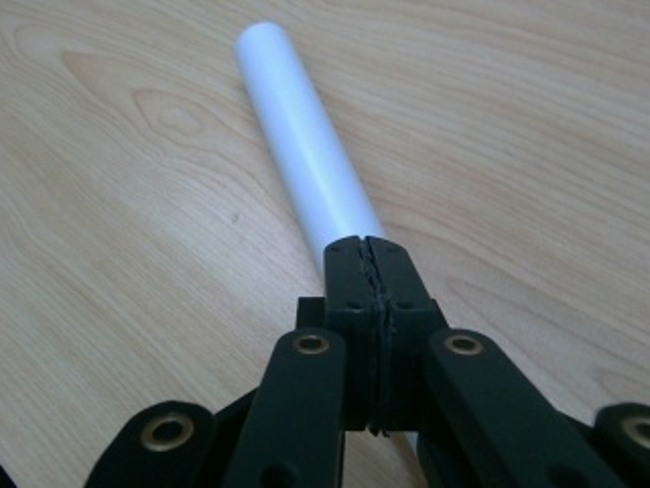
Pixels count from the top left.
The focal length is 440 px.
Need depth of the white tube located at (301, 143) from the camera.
6.1 inches
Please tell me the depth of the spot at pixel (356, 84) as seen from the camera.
7.5 inches
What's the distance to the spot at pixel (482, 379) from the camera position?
2.5 inches
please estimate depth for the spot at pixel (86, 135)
7.8 inches
